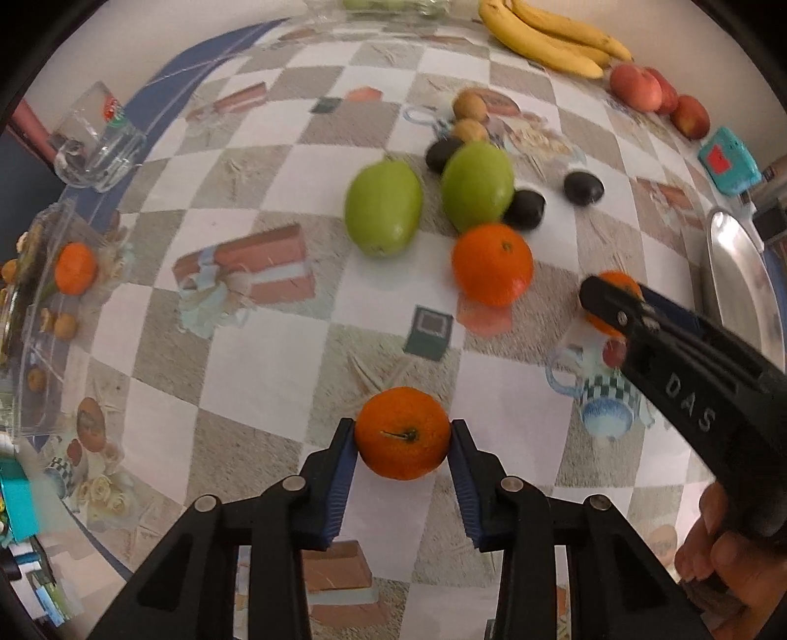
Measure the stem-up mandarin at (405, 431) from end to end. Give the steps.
True size ≈ 3.4 cm
Opposite edges: (360, 455), (445, 412)
Size in pixels = √((445 - 360)² + (455 - 412)²) = 95 px
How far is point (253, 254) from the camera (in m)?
0.154
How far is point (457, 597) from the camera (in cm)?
12.0
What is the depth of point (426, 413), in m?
0.102
